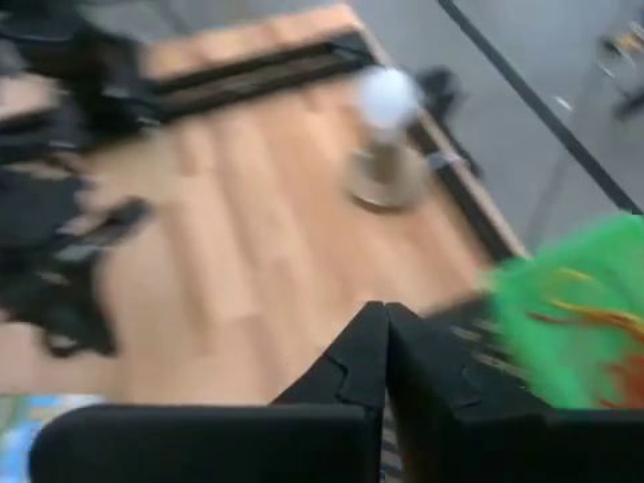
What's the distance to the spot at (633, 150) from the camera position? The z-distance from the camera to the spot at (633, 150) is 1.617 m.
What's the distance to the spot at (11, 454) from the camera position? The z-distance from the camera to the spot at (11, 454) is 0.363 m.
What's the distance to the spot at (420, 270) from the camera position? The z-distance from the camera to the spot at (420, 270) is 0.460 m.
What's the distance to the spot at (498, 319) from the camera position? The z-distance from the camera to the spot at (498, 319) is 0.263 m.
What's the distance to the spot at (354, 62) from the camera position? The z-distance from the camera to the spot at (354, 62) is 0.625 m.
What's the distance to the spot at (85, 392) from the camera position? The z-distance from the camera to the spot at (85, 392) is 0.412 m.
